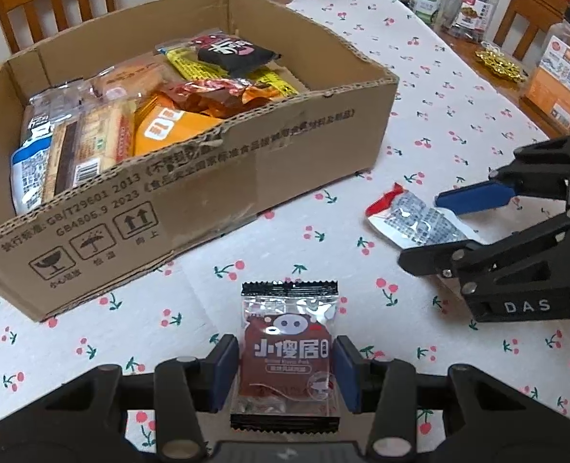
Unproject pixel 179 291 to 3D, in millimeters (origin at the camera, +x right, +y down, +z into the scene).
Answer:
(-59, 33, 192)

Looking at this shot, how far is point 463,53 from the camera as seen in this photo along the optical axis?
41.4 cm

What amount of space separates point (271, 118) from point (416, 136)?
17.0 centimetres

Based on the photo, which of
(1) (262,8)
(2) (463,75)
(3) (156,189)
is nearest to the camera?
(3) (156,189)

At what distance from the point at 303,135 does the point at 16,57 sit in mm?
291

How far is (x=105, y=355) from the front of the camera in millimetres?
167

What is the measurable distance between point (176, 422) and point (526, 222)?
0.280 m

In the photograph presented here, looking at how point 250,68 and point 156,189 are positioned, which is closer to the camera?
point 156,189

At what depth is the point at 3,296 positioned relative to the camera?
13.9cm

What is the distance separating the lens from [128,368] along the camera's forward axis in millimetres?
165

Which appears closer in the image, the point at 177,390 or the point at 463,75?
the point at 177,390

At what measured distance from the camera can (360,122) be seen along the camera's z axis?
201mm

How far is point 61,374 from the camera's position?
0.158m

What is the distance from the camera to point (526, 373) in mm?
169

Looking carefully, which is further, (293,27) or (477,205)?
(293,27)

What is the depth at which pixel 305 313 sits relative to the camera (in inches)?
6.22

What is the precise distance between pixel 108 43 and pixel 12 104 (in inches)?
4.40

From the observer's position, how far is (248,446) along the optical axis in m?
0.057

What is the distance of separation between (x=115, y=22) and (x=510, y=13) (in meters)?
1.108

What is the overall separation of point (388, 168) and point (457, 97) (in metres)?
0.162

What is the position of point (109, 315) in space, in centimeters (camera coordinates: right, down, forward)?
(-9.9, 4.6, 18.1)

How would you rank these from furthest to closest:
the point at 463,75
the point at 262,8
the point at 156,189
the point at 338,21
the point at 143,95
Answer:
the point at 338,21
the point at 463,75
the point at 262,8
the point at 143,95
the point at 156,189

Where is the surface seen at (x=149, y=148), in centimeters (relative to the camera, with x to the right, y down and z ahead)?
(-8.0, -5.0, 19.9)
